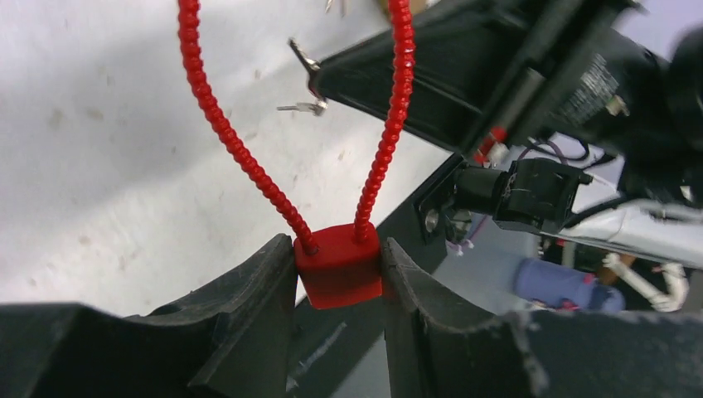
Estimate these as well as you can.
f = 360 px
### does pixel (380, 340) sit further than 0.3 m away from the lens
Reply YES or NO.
YES

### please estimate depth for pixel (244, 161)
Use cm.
11.1 cm

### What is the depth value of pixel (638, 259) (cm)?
141.0 cm

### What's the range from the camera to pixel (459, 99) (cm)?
17.2 cm

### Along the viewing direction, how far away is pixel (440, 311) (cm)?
7.4 cm

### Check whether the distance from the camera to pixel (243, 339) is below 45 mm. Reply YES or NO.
NO

